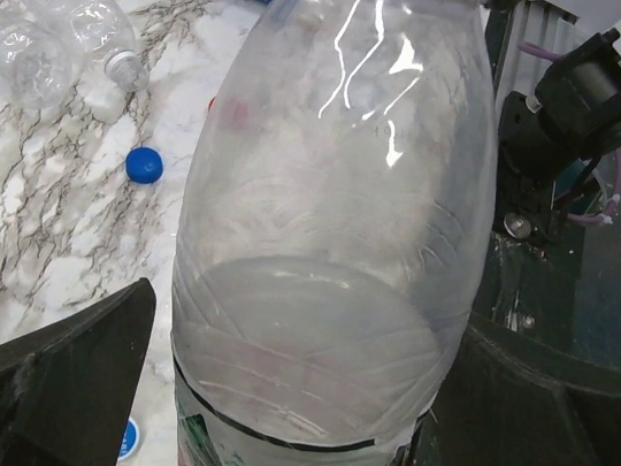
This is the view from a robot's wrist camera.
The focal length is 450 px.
Prompt: Which arrow key, left or right, moves a cursor on this image from the blue cap seen at (144, 165) toward the bottle seen at (1, 50)?
(a) left
(b) right
Response: a

Prompt: Someone behind the camera has a finger on the blue cap seen at (144, 165). Should I tell them to slide it left or right to reach the bottle seen at (1, 50)?
(a) right
(b) left
Response: b

